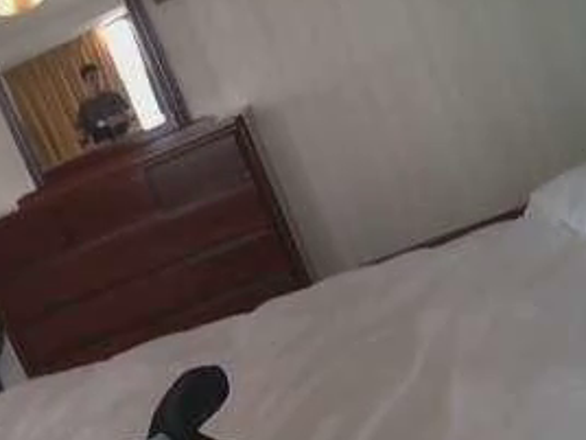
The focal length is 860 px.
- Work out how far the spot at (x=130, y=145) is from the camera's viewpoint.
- 339.8 cm
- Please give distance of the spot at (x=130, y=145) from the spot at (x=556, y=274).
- 244.4 cm
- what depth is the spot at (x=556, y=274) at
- 119.5 cm
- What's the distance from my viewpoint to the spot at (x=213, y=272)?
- 309.6 cm
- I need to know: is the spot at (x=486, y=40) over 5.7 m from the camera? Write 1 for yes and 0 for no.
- 0
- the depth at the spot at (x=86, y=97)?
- 341.1 cm
